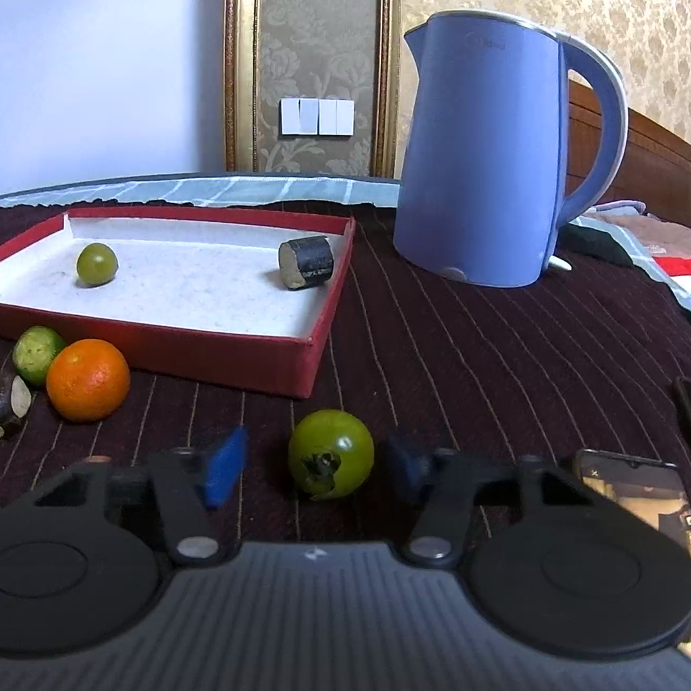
Q: If the true camera distance of the tall blue electric kettle were mistakenly recorded as the distance of the green fruit seen at x=331, y=447, would the recorded value for the green fruit seen at x=331, y=447 be too high or too low?
(1) too low (2) too high
A: 2
Q: Which has fewer pixel columns between it and the image's left edge: the green fruit seen at x=331, y=447 or the tall blue electric kettle?
(1) the tall blue electric kettle (2) the green fruit
A: 2
Q: To help someone find the tall blue electric kettle, should I tell them to look left of the green fruit seen at x=331, y=447 in the image?
(1) yes (2) no
A: 2
